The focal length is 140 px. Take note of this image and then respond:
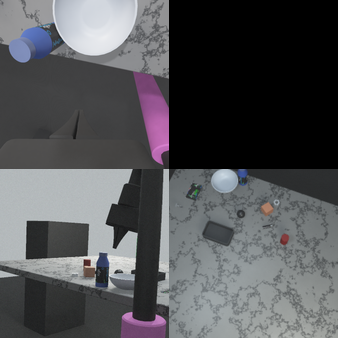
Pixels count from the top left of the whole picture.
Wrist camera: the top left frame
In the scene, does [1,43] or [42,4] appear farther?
[1,43]

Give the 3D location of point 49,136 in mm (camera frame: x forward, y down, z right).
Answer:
(1801, 691, -471)

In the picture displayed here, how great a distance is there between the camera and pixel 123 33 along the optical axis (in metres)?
0.224

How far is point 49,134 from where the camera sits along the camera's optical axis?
1.790 metres

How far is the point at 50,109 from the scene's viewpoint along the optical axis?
163.7 centimetres

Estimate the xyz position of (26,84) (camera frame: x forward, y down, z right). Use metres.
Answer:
(1.518, -0.005, -0.653)

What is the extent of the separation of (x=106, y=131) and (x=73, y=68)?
859 mm

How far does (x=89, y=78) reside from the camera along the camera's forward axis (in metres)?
1.313

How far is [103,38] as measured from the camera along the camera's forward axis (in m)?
0.249

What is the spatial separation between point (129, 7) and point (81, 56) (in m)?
0.124

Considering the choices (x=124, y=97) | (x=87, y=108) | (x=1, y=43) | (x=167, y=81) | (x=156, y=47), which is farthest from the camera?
(x=87, y=108)

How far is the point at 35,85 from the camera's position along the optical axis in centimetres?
150.3

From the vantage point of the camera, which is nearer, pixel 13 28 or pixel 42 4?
pixel 42 4

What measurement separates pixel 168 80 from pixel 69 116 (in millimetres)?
1098

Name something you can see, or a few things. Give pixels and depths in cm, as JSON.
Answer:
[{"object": "bottle", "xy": [36, 43], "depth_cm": 18.3}, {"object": "bowl", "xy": [94, 23], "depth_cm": 24.7}]

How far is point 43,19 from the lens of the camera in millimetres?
266

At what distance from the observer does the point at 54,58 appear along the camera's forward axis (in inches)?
50.55

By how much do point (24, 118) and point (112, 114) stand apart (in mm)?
1158
